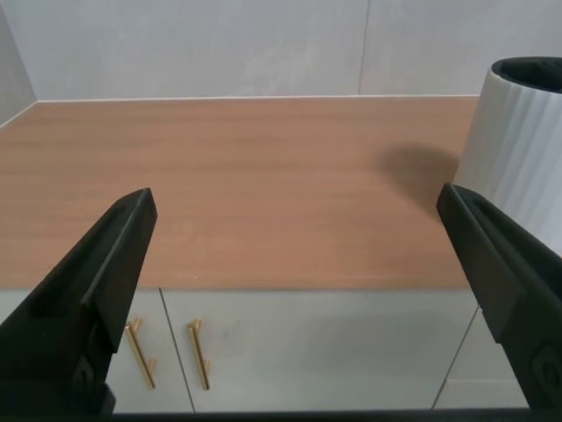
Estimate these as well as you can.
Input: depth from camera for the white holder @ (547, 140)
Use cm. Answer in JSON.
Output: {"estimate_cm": 33.8}
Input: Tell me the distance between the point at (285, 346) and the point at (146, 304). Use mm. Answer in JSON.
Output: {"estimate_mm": 182}
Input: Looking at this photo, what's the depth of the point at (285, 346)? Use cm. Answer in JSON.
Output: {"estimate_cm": 48.4}
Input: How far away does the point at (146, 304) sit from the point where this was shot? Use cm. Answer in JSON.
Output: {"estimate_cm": 42.9}
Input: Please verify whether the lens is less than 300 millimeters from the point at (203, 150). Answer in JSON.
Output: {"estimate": false}
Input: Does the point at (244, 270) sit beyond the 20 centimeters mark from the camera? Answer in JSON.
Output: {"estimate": true}
